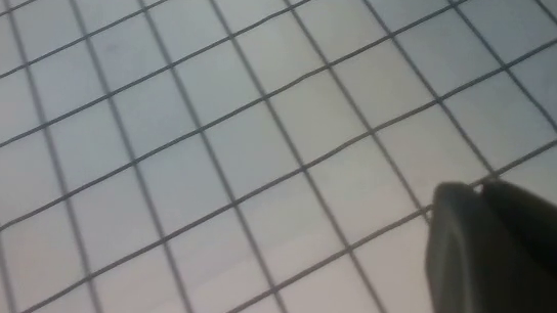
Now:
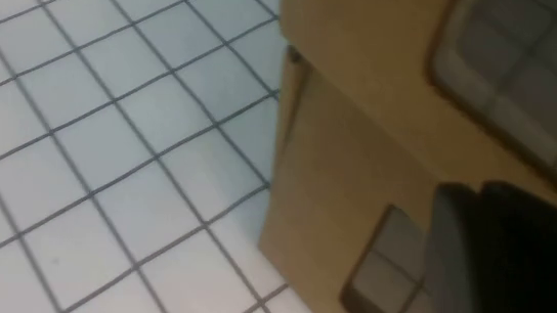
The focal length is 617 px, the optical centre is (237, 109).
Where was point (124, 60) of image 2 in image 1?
out of view
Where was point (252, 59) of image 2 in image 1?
out of view
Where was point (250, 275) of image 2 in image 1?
out of view
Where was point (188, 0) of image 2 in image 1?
out of view
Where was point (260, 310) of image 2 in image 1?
out of view
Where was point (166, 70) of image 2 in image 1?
out of view
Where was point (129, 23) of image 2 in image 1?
out of view
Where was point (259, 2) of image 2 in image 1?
out of view
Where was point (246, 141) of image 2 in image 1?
out of view
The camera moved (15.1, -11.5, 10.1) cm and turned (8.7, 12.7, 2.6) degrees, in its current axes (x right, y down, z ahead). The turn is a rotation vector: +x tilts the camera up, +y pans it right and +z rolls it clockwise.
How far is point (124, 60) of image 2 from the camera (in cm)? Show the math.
Match in image 1: out of view, so can't triangulate
Depth by eye ≈ 39.6 cm
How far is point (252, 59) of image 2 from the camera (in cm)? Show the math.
Match in image 1: out of view, so can't triangulate
Depth by eye ≈ 40.1 cm
